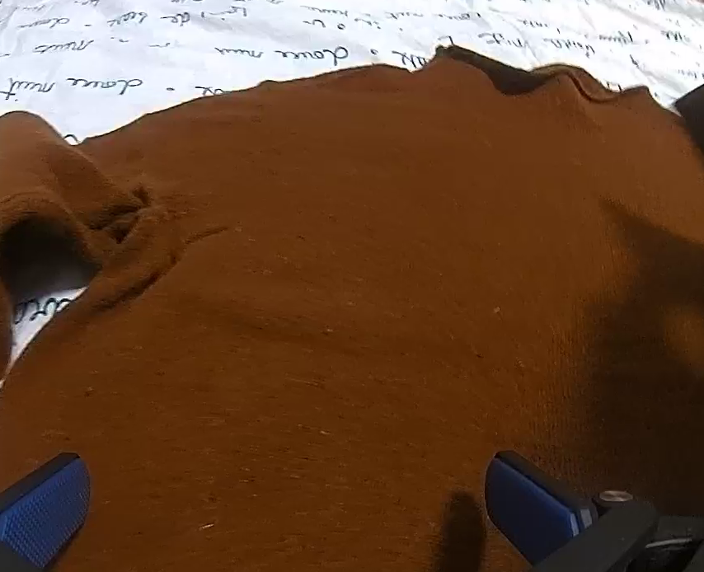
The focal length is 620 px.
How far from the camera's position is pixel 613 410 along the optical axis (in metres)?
0.190

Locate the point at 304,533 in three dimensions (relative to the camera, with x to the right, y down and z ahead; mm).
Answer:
(-11, 63, 149)

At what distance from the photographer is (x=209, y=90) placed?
1.190 feet

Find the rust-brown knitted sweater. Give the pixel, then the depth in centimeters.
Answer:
(335,290), 22.1 centimeters

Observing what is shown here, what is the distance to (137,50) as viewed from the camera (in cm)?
39.3

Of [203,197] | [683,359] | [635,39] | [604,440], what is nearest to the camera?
[604,440]

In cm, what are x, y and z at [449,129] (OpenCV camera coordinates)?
(5.4, -8.5, 32.9)

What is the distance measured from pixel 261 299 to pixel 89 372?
65 millimetres

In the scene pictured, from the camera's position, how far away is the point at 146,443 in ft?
0.537

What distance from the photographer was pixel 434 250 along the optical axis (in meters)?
0.245

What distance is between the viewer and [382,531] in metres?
0.152

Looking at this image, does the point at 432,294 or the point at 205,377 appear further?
the point at 432,294

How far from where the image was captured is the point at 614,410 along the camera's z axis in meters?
0.190

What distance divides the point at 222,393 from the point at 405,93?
0.806ft

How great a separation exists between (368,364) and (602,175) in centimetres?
19.0

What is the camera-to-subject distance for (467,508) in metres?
0.160

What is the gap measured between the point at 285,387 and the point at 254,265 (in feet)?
0.195

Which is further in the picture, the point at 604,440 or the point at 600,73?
the point at 600,73
